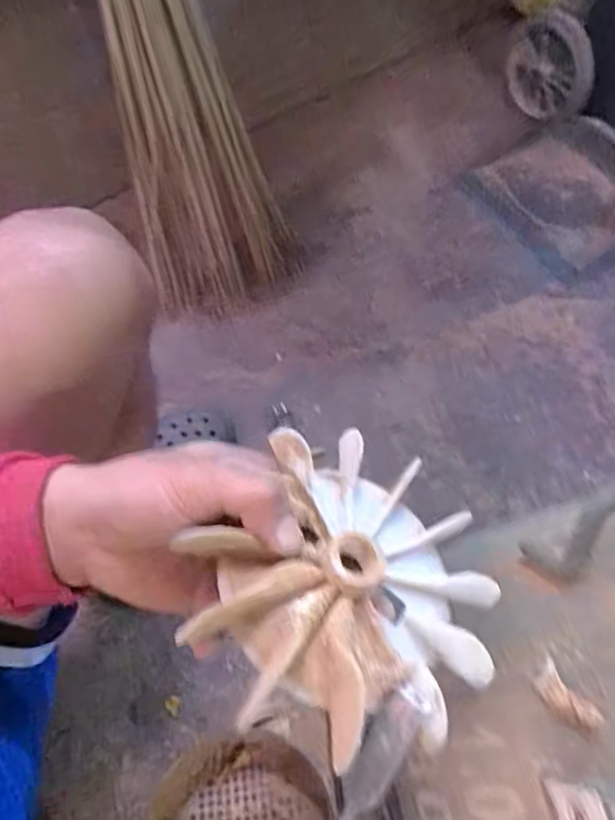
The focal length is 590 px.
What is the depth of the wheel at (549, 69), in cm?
99.3
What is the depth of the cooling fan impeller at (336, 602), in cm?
26.4
